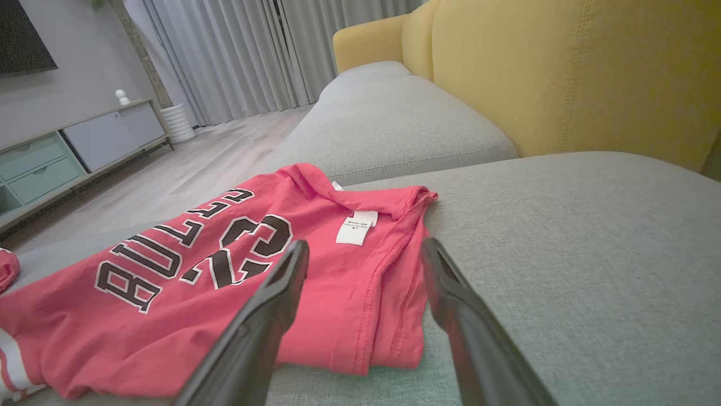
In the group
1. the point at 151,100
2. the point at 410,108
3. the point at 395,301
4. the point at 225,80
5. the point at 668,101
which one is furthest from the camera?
the point at 225,80

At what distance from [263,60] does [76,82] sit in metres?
1.738

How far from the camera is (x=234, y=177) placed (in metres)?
1.666

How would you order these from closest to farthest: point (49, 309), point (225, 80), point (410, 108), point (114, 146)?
point (49, 309), point (410, 108), point (114, 146), point (225, 80)

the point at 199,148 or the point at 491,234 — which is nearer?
the point at 491,234

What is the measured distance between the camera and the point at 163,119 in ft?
8.537

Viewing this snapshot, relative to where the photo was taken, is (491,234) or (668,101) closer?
(491,234)

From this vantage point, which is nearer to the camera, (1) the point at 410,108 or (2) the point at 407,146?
(2) the point at 407,146

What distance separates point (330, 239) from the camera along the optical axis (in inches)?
9.91

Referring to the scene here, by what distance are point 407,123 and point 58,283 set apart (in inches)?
24.06

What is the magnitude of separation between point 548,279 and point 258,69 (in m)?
3.816

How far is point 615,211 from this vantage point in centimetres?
23.9

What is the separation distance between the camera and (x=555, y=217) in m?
0.244

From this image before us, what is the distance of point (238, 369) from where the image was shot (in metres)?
0.062

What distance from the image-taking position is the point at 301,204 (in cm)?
30.6

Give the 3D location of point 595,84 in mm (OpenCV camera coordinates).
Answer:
(359, -217, 409)

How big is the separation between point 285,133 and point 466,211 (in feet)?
7.727

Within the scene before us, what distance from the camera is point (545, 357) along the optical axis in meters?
0.149

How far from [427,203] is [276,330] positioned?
22.3cm

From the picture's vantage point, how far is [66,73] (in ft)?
6.784

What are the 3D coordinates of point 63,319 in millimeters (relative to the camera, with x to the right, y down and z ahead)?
(-237, 75, 211)

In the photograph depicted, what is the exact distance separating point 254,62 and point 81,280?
3.688 meters

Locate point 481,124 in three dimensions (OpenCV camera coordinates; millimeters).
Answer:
(256, -216, 585)
